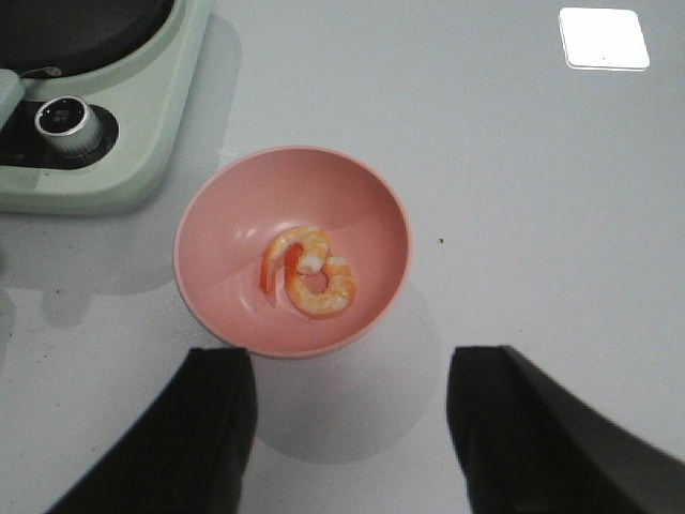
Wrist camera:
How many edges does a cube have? 12 edges
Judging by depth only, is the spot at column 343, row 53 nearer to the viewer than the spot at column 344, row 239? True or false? False.
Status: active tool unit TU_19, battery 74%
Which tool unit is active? The active tool unit is TU_19.
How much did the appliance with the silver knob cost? I can't tell its price from the photo.
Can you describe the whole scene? A pink bowl holding two shrimp sits on a light grey surface. A pale green appliance with a silver knob and a dark round top is at the upper left, and a small white square is at the upper right. Two dark gripper fingers reach in from the bottom edge.
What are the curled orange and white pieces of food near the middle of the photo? Shrimp
